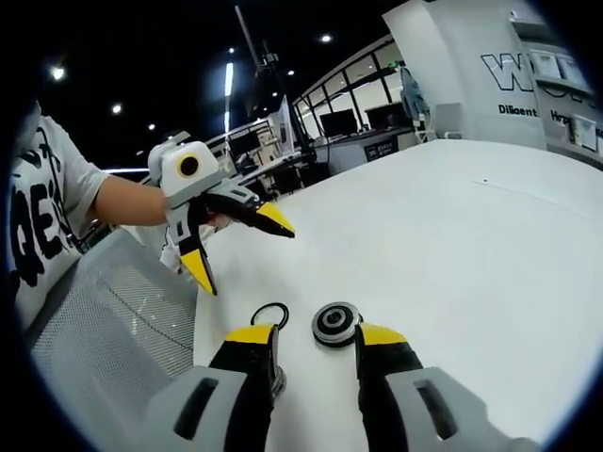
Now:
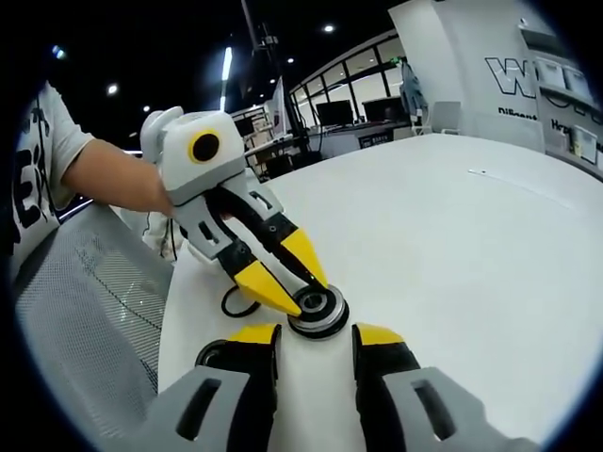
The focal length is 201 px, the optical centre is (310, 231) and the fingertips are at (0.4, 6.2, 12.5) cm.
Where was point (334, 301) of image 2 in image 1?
[351, 316]
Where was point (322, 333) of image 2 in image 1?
[340, 343]
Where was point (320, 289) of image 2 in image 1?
[340, 306]
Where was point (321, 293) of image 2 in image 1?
[341, 310]
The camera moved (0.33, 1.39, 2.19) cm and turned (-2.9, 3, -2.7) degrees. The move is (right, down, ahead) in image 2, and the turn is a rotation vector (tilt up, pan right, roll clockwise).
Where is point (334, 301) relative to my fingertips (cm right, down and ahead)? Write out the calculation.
Match in image 1: (351, 316)
Lens distortion: small
Corrected for the turn = (351, 316) rotated by (2.9, -3, 2.7) degrees = (336, 305)
Parallax in y = 305 - 301 = 4 px, too small to triangulate
Estimated depth ≈ 13.0 cm
Right of the camera ≈ 1.6 cm
Down from the camera ≈ 4.8 cm
Offset = (right, down, depth) - fingertips = (1.6, 4.8, 13.0) - (0.4, 6.2, 12.5) = (1.2, -1.4, 0.5) cm
Between the fingers? maybe
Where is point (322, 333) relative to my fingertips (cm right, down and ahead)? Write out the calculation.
Match in image 1: (340, 343)
Lens distortion: too large to triangulate
Estimated depth ≈ 12.1 cm
Right of the camera ≈ 0.8 cm
Down from the camera ≈ 6.7 cm
Offset = (right, down, depth) - fingertips = (0.8, 6.7, 12.1) - (0.4, 6.2, 12.5) = (0.4, 0.5, -0.4) cm
Between the fingers? yes
